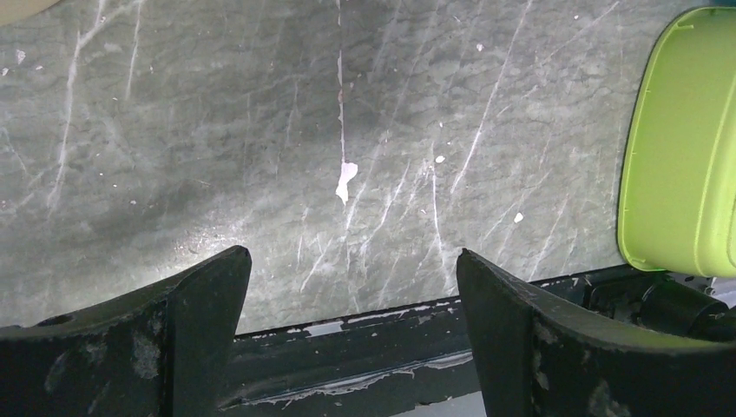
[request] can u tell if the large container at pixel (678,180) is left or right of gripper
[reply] right
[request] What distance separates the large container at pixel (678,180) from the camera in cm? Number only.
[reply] 34.6
